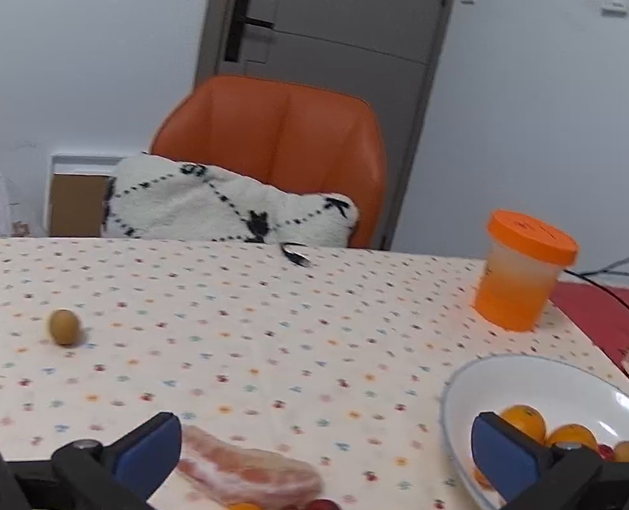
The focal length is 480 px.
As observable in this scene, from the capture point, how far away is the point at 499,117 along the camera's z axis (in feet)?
4.584

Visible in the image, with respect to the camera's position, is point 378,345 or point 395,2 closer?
point 378,345

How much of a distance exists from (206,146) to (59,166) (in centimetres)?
88.6

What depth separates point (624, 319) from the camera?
566 millimetres

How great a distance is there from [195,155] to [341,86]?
3.077ft

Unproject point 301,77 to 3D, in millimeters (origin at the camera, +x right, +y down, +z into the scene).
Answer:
(-49, -642, 1650)

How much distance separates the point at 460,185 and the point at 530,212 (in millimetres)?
366

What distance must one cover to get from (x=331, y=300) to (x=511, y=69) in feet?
4.020

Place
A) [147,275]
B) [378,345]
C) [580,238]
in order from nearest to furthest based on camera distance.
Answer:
1. [378,345]
2. [147,275]
3. [580,238]

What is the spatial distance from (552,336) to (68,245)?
536mm

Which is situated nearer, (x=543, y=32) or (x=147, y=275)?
(x=147, y=275)

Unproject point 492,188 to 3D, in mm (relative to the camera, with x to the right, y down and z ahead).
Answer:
(554, -218, 1424)

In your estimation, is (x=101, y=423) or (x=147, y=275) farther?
(x=147, y=275)

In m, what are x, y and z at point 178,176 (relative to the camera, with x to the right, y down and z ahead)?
(-0.247, -0.146, 0.846)

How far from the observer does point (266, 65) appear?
1.593 m

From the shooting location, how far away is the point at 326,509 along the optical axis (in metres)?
0.216

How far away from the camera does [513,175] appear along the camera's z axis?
132.8 centimetres

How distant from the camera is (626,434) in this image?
0.986 feet

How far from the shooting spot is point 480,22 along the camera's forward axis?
4.856 feet

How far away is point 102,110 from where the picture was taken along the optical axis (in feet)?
4.939

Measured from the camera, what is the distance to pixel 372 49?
1665 mm

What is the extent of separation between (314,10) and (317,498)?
1.648 metres

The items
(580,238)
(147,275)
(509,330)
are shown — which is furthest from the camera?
(580,238)
